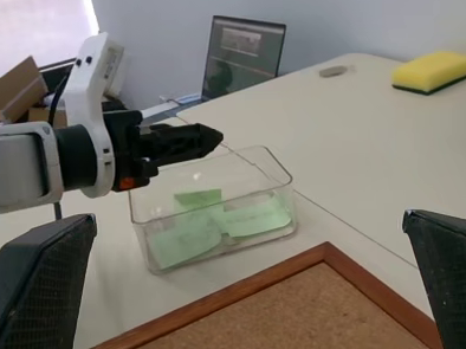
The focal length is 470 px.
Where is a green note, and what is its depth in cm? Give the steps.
Position in the image: (269, 215)
Endpoints: (222, 229), (285, 209)
Size in pixels = sqrt((285 - 222)^2 + (229 - 209)^2) = 66 px
True size ≈ 6.4 cm
Depth = focal length * true size / size in pixels = 470 * 6.4 / 66 = 45.6 cm
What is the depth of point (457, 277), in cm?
8.2
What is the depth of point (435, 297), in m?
0.09
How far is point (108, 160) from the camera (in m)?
0.35
